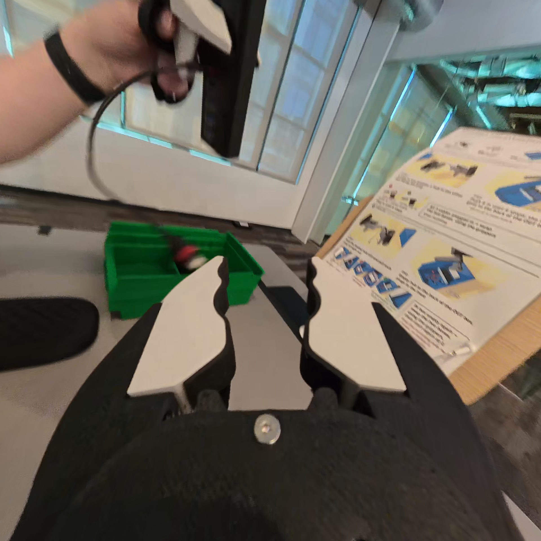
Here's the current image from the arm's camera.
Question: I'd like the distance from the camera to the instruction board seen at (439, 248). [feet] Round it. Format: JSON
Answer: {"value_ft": 1}

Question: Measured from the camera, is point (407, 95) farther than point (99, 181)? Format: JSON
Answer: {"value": true}

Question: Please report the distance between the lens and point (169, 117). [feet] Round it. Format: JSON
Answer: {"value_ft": 8}

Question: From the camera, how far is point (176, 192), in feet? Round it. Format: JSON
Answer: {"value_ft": 9}

